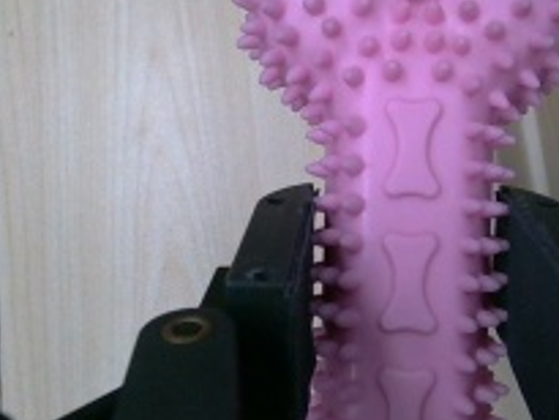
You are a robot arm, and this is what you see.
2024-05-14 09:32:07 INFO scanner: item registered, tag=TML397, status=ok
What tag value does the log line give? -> The tag in the log line is TML397.
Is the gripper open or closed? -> The gripper's jaws are apart, with an object between them.
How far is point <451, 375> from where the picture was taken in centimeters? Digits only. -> 7.4
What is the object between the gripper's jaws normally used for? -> It is normally used for a dog to chew and play with.
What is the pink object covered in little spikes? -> It is a spiky rubbery toy, most likely a dog chew toy.
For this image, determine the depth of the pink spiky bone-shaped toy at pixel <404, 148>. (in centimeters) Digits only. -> 7.5
